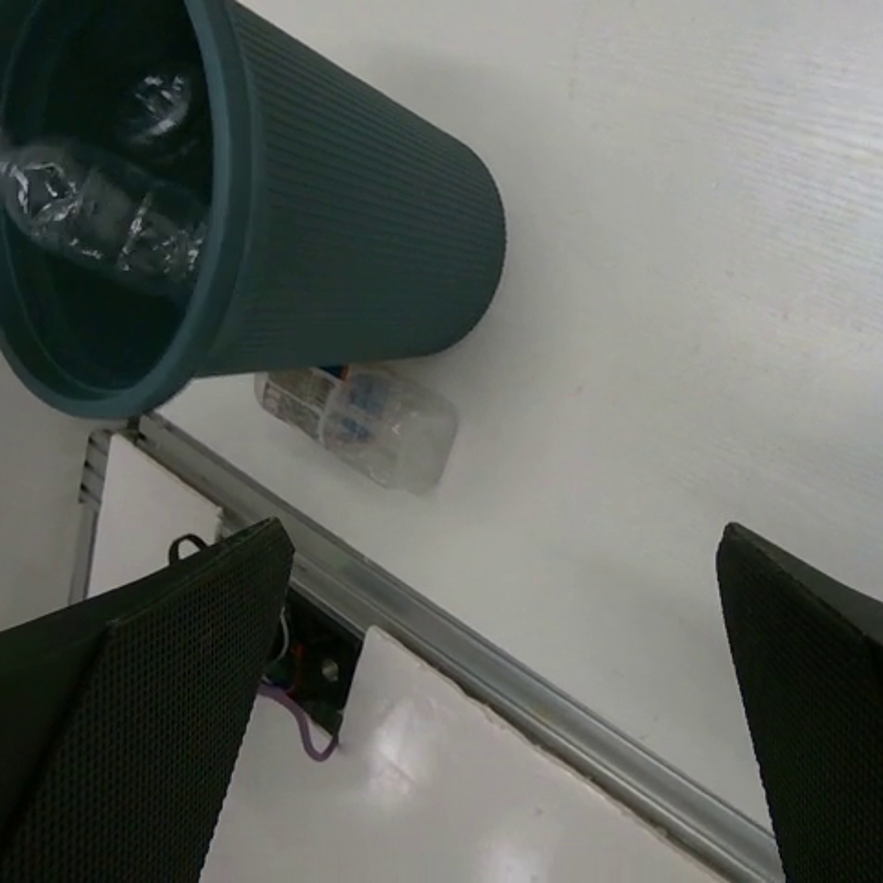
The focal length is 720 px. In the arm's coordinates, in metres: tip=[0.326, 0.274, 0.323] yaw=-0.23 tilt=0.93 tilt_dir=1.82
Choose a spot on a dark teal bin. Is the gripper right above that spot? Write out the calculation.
Dark teal bin: pixel (357, 240)
Spot straight below the gripper: (805, 441)
Error right in the picture: about -0.189 m
Error up in the picture: about 0.104 m
Picture right, in the arm's axes = (cos(yaw), sin(yaw)) = (cos(-0.23), sin(-0.23)) = (0.974, -0.228)
Picture up, in the arm's axes = (-sin(yaw), cos(yaw)) = (0.228, 0.974)
Move = error right * picture right + error up * picture up = -0.189 * (0.974, -0.228) + 0.104 * (0.228, 0.974) = (-0.160, 0.144) m
Goal = tip + move = (0.326, 0.274) + (-0.160, 0.144) = (0.166, 0.418) m
Distance to move = sqrt((-0.160)^2 + 0.144^2) = 0.215 m
Lined up (within 0.02 m)? 0.215 >= 0.02, so no
